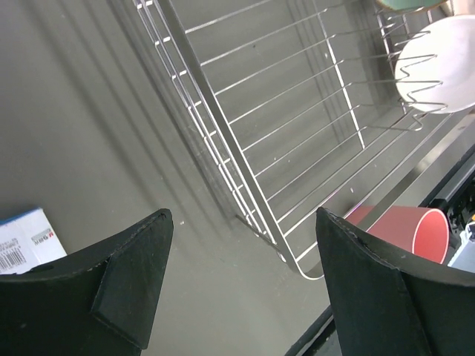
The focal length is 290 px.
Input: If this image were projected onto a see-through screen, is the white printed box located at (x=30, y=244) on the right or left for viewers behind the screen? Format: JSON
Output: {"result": "right"}
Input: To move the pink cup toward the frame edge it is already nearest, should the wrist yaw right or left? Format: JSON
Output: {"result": "left"}
